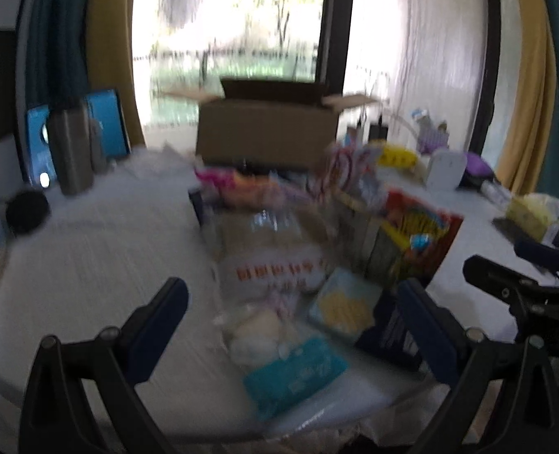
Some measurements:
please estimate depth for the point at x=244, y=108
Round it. 17 inches.
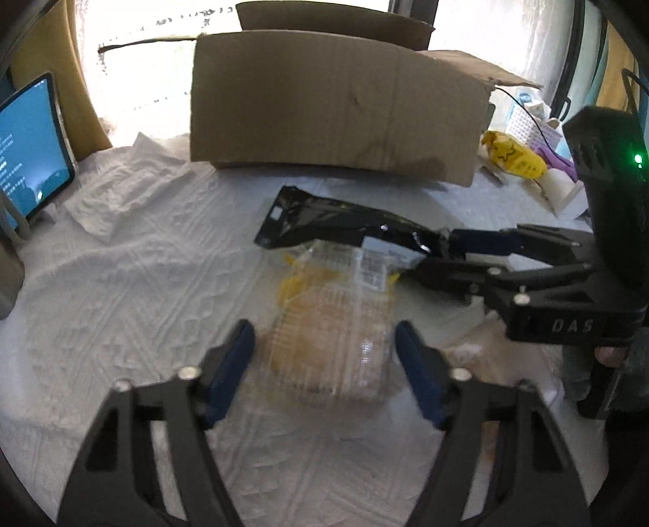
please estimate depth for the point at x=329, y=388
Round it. 3 inches.
